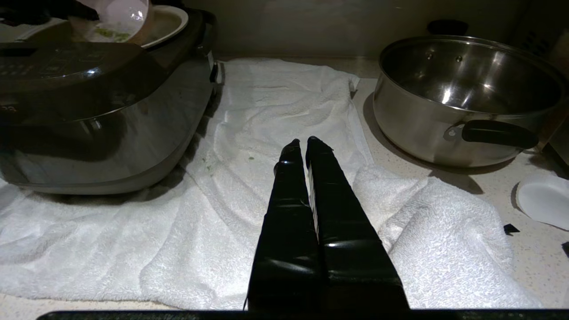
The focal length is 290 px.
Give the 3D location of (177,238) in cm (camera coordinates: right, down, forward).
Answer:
(-12.8, 9.1, 33.9)

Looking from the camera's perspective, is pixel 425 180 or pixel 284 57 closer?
pixel 425 180

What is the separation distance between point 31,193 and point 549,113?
2.311ft

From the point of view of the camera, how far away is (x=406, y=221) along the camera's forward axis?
0.996ft

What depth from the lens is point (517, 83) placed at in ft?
1.481

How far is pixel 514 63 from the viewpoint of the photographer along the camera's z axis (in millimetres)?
456

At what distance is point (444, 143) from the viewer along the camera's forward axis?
390 mm

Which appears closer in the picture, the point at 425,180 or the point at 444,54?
the point at 425,180

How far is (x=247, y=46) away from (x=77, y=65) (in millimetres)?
438

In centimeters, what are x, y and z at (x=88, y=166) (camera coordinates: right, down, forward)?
(-21.7, 0.5, 31.3)

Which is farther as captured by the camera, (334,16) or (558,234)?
(334,16)

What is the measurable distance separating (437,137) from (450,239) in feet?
0.595

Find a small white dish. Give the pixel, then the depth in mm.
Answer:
[544, 200], 392 mm

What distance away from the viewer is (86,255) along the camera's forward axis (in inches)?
13.07

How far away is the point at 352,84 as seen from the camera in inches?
20.99

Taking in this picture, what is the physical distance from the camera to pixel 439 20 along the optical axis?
552mm

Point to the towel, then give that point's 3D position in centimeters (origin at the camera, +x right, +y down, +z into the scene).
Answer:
[266,111], at (-3.2, -9.2, 51.5)

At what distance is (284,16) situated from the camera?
1.965 ft

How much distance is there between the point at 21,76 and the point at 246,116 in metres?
0.301
